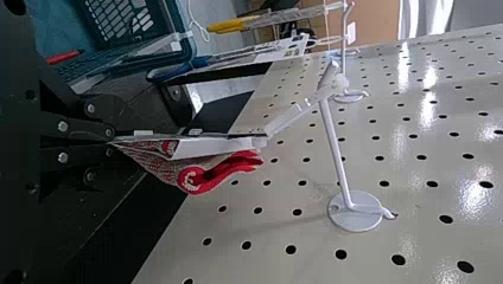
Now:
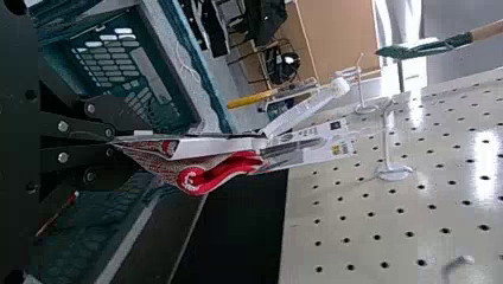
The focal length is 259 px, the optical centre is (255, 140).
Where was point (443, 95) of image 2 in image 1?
[427, 43]
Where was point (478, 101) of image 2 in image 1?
[462, 48]
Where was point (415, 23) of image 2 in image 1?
[443, 17]
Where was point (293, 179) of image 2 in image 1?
[254, 99]
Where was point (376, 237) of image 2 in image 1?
[311, 142]
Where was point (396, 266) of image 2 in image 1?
[318, 161]
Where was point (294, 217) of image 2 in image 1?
[242, 125]
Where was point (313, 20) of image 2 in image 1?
out of view
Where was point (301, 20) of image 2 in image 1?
out of view
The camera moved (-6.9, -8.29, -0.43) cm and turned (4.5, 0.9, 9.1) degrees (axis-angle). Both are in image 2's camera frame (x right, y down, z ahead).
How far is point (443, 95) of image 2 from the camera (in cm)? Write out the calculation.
Same point in image 1: (427, 43)
Lens distortion: small
Without the rotation = (427, 43) rotated by (-4.5, -0.9, -9.1) degrees = (401, 42)
Parallax in y = 42 - 95 = -53 px
Pixels from centre = 42 - 140 = -98 px
Depth = (focal length * move down - pixels from centre * move ahead) / parallax = (259 * (-8.29) - (-98) * (-0.43)) / (-53) = (-2147.11 - 42.14) / (-53) = -2189.25 / (-53) = 41.3 cm
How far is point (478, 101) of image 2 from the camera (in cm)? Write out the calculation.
Same point in image 1: (462, 48)
Lens distortion: small
Without the rotation = (462, 48) rotated by (-4.5, -0.9, -9.1) degrees = (435, 42)
Parallax in y = 42 - 101 = -59 px
Pixels from centre = 42 - 140 = -98 px
Depth = (focal length * move down - pixels from centre * move ahead) / parallax = (259 * (-8.29) - (-98) * (-0.43)) / (-59) = (-2147.11 - 42.14) / (-59) = -2189.25 / (-59) = 37.1 cm
